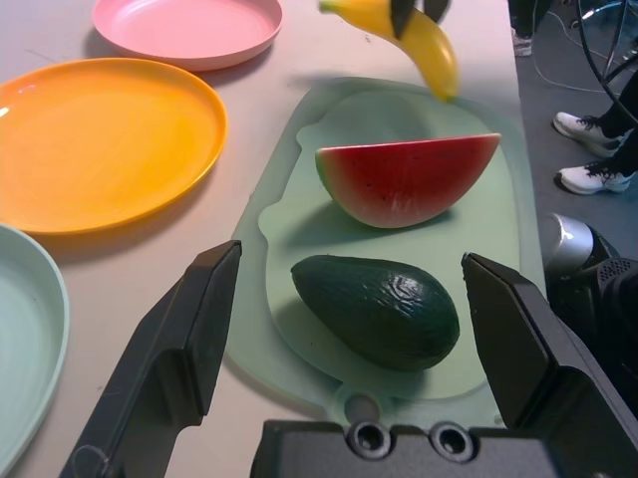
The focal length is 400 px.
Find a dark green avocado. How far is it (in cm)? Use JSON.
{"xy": [386, 308], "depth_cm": 19.3}
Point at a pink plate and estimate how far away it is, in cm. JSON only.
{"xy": [195, 35], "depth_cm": 42.6}
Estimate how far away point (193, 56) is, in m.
0.402
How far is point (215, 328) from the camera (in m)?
0.100
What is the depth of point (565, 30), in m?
2.241
